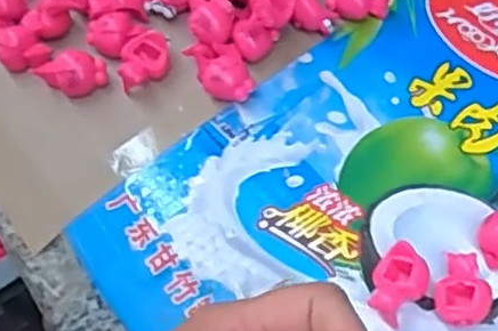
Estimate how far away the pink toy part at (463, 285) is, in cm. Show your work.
Edges: (462, 253), (462, 327)
Real size ~ 3.4 cm
Size in the image = 327 - 253 = 74 px
Focal length ~ 700 px
Distance from the camera = focal length * real size / size in the image = 700 * 3.4 / 74 = 32.2 cm
